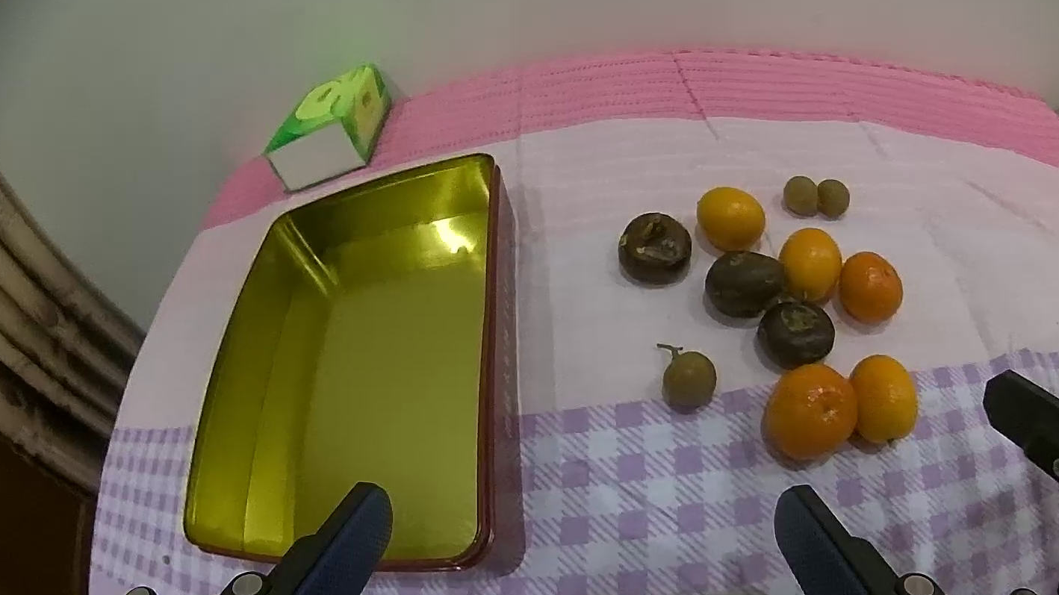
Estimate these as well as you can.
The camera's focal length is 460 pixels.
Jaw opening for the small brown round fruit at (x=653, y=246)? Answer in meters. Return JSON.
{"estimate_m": 0.040}
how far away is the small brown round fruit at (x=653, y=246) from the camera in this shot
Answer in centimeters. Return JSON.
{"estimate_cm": 23.9}
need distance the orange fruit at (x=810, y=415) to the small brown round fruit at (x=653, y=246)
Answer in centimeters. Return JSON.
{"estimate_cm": 12.1}
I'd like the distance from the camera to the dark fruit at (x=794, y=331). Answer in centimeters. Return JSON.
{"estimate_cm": 20.1}
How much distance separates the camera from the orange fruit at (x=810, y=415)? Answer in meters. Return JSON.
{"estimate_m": 0.169}
